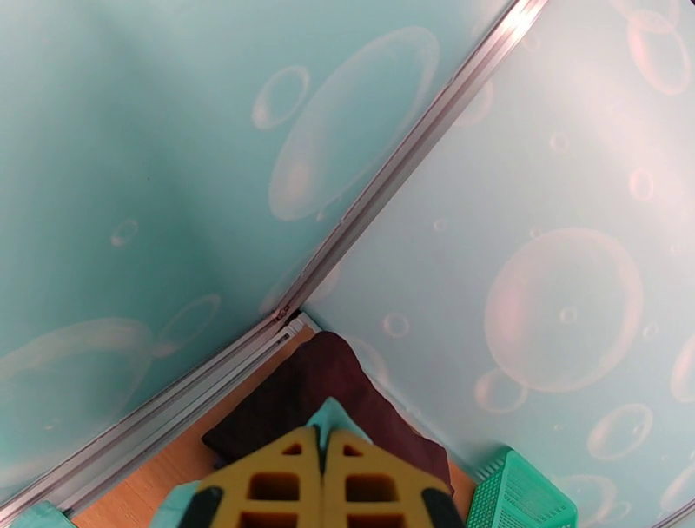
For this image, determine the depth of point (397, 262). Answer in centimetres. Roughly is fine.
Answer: About 58 centimeters.
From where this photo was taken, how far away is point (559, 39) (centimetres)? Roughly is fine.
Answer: About 34 centimeters.
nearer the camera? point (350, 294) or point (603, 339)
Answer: Point (603, 339).
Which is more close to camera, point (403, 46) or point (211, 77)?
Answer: Point (211, 77).
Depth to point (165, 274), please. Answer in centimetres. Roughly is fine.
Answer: About 26 centimeters.
